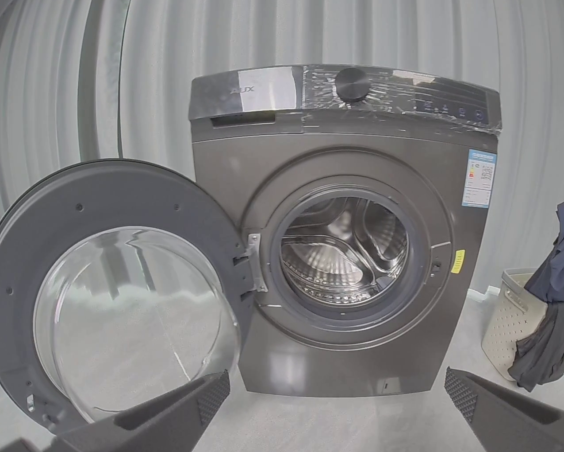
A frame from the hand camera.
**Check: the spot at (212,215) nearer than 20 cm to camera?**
Nope.

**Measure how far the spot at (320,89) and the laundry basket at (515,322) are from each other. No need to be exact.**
85 cm.

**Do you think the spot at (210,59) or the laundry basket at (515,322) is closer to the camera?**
The laundry basket at (515,322).

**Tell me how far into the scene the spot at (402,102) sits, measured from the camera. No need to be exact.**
33 cm.

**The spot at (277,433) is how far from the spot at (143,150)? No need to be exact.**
123 cm.

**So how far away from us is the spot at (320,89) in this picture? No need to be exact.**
36 cm.

